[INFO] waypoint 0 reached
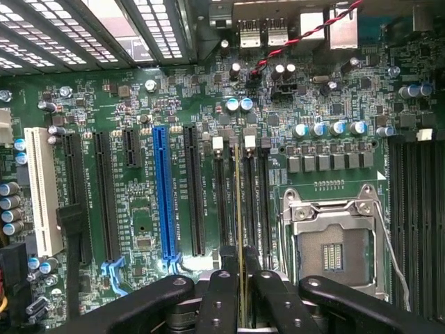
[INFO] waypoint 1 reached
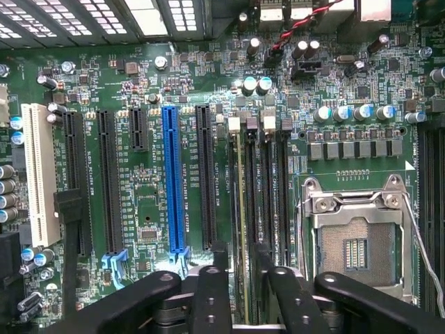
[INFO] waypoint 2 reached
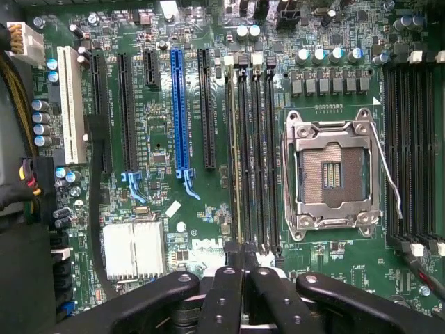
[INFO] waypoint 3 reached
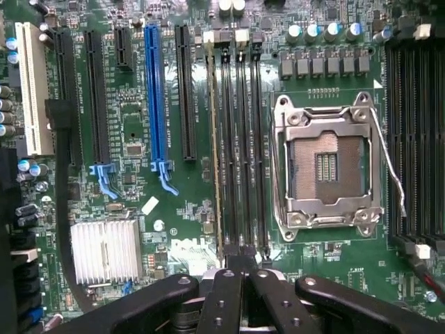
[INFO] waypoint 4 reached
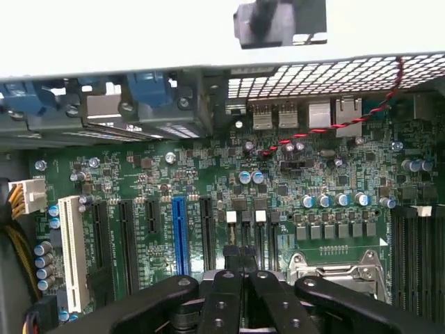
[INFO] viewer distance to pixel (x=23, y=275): 21 centimetres
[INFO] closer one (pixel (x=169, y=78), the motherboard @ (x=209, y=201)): pixel (x=169, y=78)
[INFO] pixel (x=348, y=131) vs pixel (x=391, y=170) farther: pixel (x=391, y=170)
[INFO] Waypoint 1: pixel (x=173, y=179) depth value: 17 centimetres
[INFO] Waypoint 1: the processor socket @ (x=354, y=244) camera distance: 18 centimetres
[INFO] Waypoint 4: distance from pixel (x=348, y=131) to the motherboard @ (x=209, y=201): 11 centimetres
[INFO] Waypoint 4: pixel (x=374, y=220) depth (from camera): 21 centimetres
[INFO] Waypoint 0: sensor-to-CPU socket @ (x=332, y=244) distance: 20 centimetres
